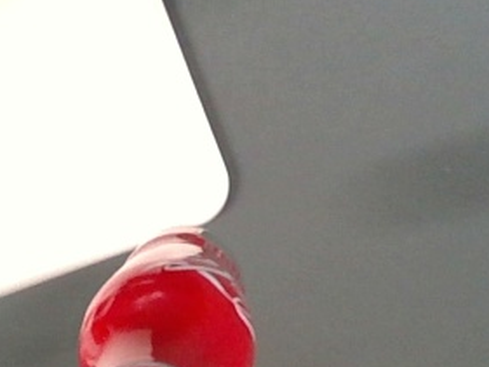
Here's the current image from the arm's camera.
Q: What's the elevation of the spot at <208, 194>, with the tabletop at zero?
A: 0.0 cm
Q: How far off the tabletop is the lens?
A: 49.3 cm
